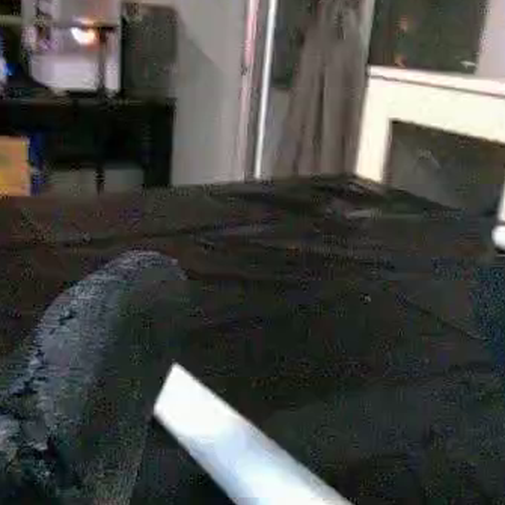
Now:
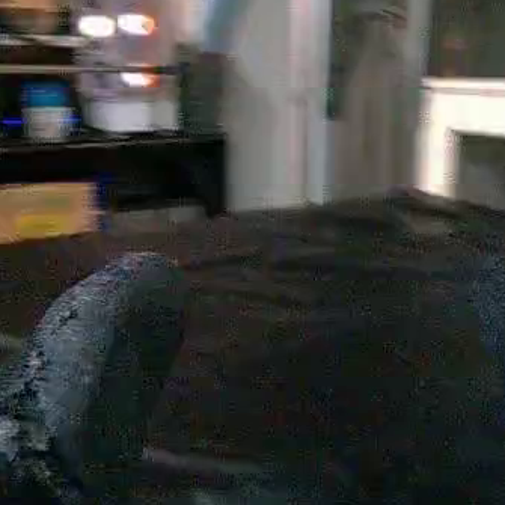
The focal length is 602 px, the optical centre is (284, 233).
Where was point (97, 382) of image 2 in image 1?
on the gripper
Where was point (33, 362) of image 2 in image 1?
on the gripper
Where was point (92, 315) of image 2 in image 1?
on the gripper
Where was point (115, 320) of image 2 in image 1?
on the gripper
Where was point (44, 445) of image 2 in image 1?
on the gripper
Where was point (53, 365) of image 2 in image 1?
on the gripper
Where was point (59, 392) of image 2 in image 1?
on the gripper
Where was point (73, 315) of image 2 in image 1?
on the gripper
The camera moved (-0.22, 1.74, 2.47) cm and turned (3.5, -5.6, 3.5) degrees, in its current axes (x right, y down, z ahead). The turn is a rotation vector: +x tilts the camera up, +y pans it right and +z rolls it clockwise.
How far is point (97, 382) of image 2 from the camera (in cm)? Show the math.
Same point in image 1: it moves with the camera, so can't triangulate
Estimated depth ≈ 7.2 cm
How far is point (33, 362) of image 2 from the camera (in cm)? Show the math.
Same point in image 1: it moves with the camera, so can't triangulate
Estimated depth ≈ 7.2 cm
